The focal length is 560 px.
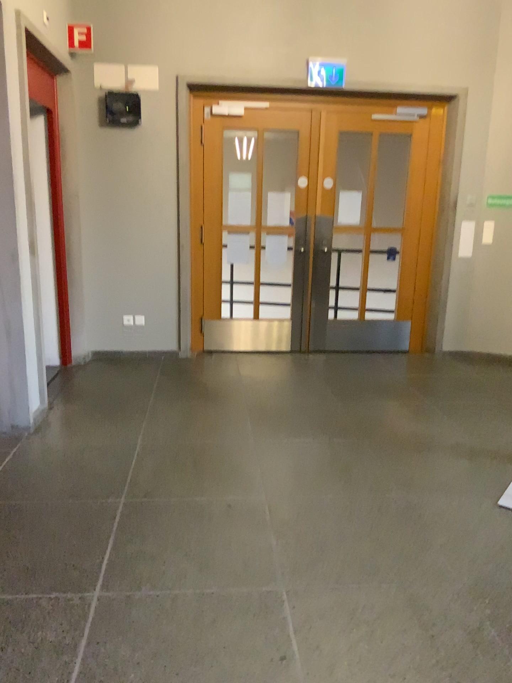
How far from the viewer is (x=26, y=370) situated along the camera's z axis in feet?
11.2

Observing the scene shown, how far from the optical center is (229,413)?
3.84m

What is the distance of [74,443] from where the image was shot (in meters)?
3.33

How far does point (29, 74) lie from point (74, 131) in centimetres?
58

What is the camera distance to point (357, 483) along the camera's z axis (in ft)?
9.69

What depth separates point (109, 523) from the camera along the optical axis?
2512mm

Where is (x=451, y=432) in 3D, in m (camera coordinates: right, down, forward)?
(1.27, 0.64, 3.66)

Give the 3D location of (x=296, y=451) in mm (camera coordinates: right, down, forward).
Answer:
(240, 683, 3297)

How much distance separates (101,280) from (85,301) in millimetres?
231

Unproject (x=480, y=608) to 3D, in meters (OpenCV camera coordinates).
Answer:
(0.82, 1.00, 2.05)

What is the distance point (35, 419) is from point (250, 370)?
6.29 feet

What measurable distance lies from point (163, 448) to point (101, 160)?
2.74m

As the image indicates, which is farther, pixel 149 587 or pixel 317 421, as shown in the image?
pixel 317 421

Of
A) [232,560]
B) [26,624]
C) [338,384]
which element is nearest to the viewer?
[26,624]

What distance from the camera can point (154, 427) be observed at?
141 inches

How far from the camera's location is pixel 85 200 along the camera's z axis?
480 centimetres

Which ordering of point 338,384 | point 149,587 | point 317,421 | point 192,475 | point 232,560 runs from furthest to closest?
point 338,384 > point 317,421 > point 192,475 > point 232,560 > point 149,587

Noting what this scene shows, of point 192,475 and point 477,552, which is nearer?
point 477,552

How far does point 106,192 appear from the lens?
191 inches

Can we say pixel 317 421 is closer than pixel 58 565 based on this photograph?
No

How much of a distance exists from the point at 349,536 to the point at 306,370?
2538 mm

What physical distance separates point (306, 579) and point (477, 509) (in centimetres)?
102

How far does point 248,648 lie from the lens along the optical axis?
179 centimetres
